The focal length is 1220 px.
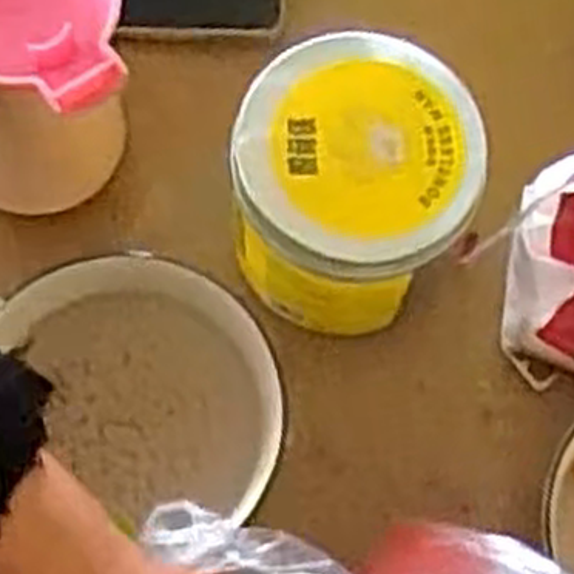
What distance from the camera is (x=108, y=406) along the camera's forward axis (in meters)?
0.485

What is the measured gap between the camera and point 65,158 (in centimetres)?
53.0

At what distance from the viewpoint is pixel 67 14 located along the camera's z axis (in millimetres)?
375

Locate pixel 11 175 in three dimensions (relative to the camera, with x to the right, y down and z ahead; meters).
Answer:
(-0.120, -0.049, 0.528)

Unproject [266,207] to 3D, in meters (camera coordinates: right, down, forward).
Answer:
(-0.008, -0.030, 0.454)

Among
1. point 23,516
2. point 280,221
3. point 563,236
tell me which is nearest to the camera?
point 23,516

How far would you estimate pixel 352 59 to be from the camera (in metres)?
0.468

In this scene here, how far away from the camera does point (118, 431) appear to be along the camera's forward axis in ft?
1.561

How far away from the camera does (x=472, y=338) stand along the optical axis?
54.5cm

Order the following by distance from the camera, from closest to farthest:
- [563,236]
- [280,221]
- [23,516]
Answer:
[23,516] < [280,221] < [563,236]

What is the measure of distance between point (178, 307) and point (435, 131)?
123mm

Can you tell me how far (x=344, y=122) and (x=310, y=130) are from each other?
0.044ft

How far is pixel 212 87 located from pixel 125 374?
15.2cm

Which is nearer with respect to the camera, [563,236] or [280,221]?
[280,221]

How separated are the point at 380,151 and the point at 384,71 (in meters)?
0.033

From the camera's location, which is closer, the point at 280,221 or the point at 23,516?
the point at 23,516

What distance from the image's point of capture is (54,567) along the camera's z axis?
12.47 inches

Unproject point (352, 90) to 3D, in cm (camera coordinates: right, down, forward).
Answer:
(2.5, -7.5, 46.4)

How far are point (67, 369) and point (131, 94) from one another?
0.143 m

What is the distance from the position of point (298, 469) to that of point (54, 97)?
0.219 m

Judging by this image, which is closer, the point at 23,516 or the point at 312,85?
the point at 23,516

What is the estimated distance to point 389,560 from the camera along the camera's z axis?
0.462 metres

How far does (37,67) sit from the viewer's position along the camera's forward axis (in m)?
0.372
